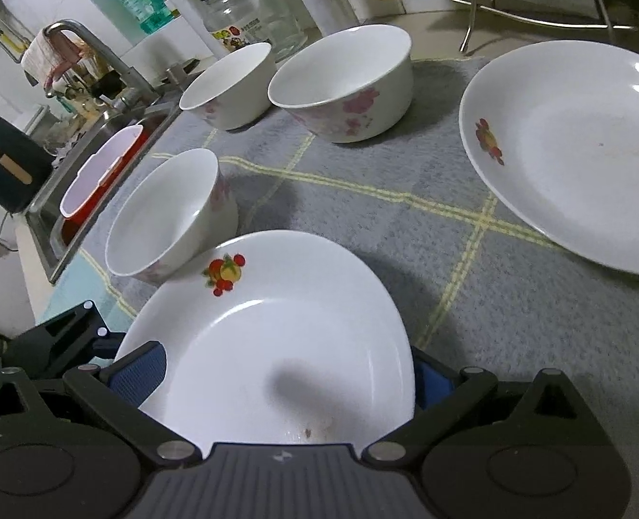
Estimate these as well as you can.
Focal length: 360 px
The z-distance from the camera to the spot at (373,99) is 20.2 cm.
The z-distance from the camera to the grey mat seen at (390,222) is 20.1 cm.
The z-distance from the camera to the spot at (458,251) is 17.4 cm.
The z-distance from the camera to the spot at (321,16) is 32.7 cm.
